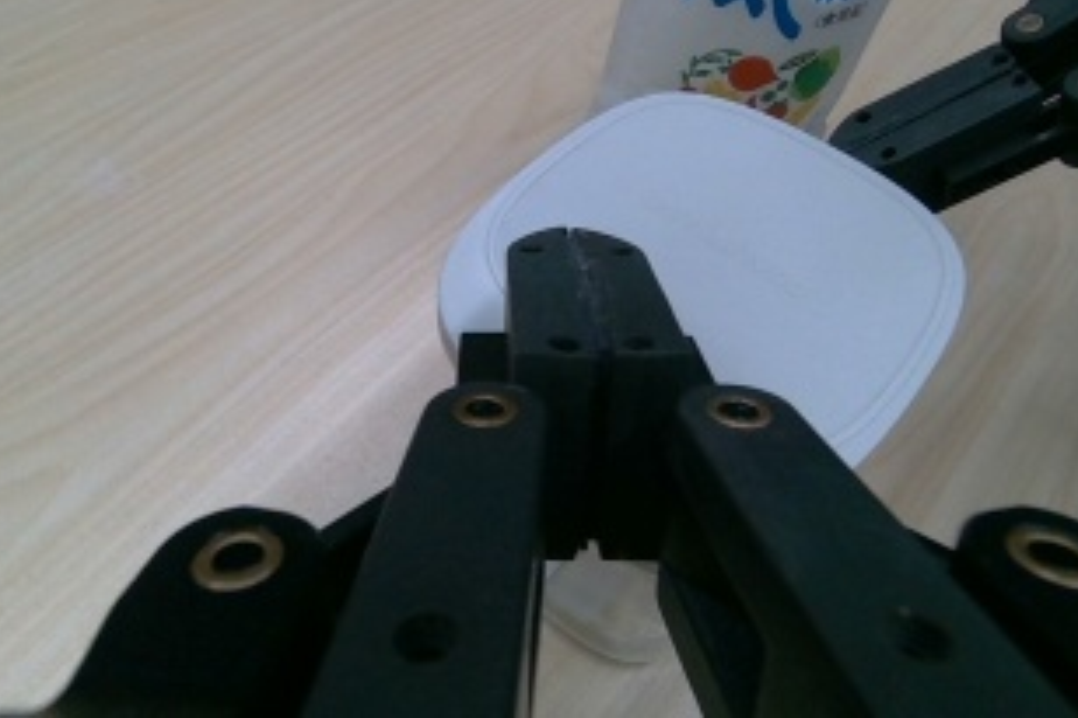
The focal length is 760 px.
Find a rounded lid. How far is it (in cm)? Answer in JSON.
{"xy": [757, 250], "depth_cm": 11.7}
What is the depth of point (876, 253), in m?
0.12
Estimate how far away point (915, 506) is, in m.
0.23
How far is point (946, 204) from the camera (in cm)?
15.6
